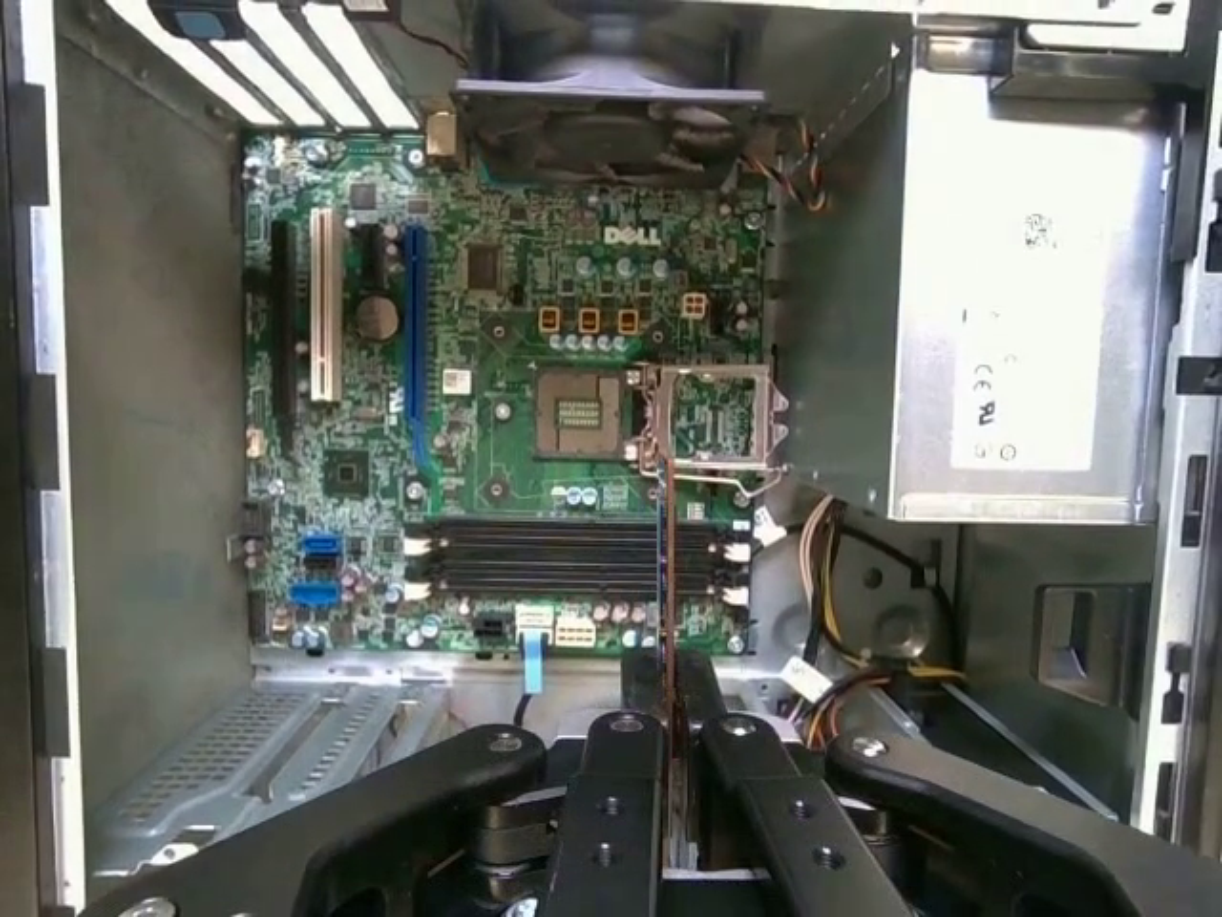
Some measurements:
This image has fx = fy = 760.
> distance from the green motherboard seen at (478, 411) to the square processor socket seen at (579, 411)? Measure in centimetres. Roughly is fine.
Straight line: 5 cm.
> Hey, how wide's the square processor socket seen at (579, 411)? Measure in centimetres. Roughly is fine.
Roughly 4 cm.
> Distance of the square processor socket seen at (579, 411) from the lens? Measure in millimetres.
I'd estimate 361 mm.
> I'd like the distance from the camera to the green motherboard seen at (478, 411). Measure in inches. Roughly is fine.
14 in or so.
